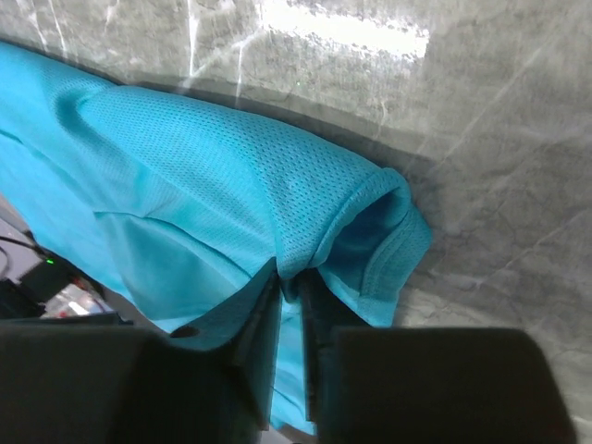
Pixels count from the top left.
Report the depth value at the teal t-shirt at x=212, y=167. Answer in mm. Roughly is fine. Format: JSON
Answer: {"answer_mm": 133}
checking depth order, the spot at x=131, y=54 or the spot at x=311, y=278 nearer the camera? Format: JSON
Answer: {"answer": "spot at x=311, y=278"}
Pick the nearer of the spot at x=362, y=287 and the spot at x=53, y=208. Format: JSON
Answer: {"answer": "spot at x=362, y=287"}
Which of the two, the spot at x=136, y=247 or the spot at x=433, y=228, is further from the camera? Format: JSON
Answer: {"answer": "spot at x=136, y=247"}
